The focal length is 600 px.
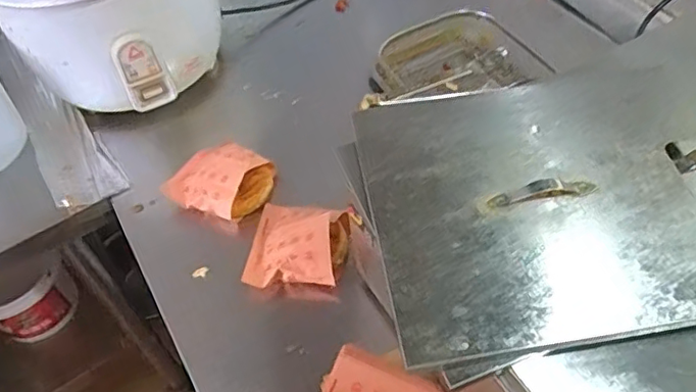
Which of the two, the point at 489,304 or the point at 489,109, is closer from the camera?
the point at 489,304

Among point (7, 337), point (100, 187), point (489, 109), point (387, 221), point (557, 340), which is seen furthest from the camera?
point (7, 337)

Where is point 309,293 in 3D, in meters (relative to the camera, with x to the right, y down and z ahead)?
(-0.046, 0.117, 0.719)

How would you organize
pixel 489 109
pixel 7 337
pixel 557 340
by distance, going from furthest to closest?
pixel 7 337 > pixel 489 109 > pixel 557 340

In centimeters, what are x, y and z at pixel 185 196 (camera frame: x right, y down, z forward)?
(-21.3, 0.1, 78.9)

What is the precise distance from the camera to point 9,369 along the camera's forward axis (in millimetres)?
1152

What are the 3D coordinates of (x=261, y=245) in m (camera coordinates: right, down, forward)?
(-0.107, 0.061, 0.744)

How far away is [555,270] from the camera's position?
1.539 ft

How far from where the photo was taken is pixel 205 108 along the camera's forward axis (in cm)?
92.1

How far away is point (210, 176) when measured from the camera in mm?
768

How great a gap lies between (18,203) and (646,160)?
87.4 centimetres

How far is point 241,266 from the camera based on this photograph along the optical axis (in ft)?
2.441

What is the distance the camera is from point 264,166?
0.788m

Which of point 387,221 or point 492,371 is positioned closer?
point 492,371

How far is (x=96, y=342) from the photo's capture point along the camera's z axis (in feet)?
3.844

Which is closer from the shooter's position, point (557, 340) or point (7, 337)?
point (557, 340)

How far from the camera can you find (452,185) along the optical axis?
519mm

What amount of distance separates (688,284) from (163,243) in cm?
58.8

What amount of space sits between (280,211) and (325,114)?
18.9cm

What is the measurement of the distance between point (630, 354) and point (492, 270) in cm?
11.7

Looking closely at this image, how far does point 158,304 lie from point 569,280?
49.0 centimetres

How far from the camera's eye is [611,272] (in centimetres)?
46.7

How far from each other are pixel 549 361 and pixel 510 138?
0.199 meters
